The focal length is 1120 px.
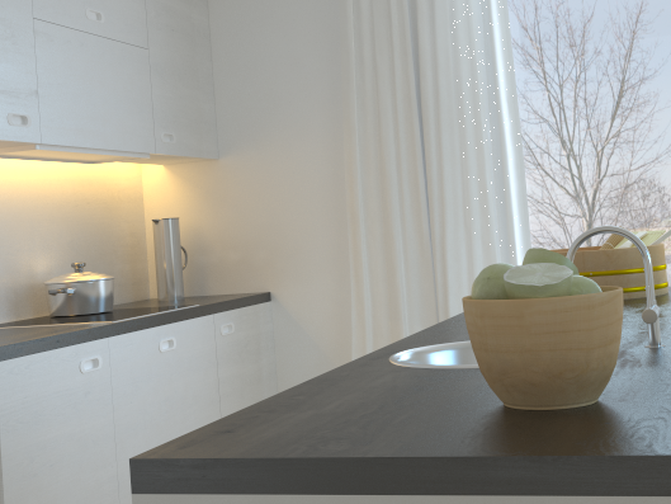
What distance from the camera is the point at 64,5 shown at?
151 inches

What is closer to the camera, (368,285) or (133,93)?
(133,93)

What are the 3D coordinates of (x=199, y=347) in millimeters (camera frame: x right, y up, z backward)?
(-508, -354, -4225)

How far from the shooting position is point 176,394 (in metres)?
4.03

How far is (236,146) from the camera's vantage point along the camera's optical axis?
4.95 metres

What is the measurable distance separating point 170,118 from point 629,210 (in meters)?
1.89

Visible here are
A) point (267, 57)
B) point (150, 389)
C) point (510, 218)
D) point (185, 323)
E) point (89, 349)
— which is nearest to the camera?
point (89, 349)

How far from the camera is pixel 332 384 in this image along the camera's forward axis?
5.90 feet

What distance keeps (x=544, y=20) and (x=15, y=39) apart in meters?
2.17

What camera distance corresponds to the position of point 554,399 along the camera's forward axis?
1398 millimetres

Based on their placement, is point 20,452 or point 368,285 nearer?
point 20,452

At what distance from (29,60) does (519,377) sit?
104 inches

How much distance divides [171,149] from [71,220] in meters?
0.49

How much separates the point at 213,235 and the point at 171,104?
696mm

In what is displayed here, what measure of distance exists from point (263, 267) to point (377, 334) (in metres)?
0.61

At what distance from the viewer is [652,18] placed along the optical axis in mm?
4457

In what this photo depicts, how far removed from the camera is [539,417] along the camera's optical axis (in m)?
1.37

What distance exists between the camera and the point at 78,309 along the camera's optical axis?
413cm

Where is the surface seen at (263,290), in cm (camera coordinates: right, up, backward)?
(-32, -17, -494)

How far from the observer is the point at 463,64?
4.52 meters

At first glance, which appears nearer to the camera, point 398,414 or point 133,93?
point 398,414

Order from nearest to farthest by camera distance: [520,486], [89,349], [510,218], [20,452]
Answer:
[520,486] < [20,452] < [89,349] < [510,218]

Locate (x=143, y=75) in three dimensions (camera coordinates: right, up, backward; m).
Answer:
(-0.75, 0.69, -4.35)
